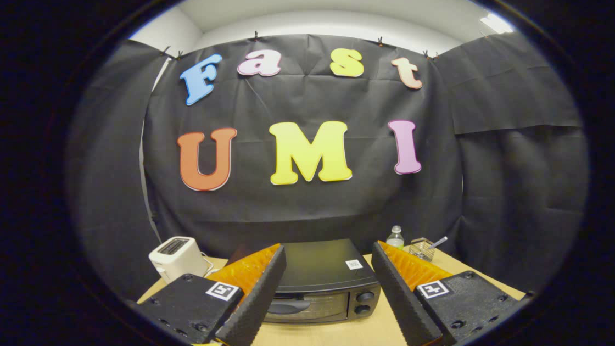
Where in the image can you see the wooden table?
(330, 344)

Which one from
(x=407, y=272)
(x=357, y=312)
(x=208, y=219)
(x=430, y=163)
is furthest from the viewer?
(x=430, y=163)

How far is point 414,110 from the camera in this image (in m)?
0.801

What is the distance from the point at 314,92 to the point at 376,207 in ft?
2.227

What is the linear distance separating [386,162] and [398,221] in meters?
0.321

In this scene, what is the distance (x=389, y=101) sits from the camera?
0.810 meters

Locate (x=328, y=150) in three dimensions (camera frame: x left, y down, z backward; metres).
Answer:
(-0.085, -0.108, -0.751)

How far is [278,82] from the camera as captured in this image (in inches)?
30.54

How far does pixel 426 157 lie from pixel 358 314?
860 millimetres

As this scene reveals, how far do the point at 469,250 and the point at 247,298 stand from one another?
3.887 feet

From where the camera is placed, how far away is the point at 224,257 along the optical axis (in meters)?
0.656

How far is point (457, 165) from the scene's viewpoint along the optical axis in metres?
0.774

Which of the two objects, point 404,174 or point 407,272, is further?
point 404,174

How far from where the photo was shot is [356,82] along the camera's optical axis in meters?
0.816

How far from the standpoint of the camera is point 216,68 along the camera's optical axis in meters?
0.745

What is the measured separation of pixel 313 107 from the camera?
2.567ft

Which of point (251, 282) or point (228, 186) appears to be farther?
point (228, 186)

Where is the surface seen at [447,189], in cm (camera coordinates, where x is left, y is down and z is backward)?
(-75.6, 9.7, -76.2)

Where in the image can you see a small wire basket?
(423, 249)

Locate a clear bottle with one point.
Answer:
(395, 236)

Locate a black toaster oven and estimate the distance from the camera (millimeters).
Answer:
(324, 284), 260 millimeters

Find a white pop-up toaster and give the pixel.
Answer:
(177, 257)
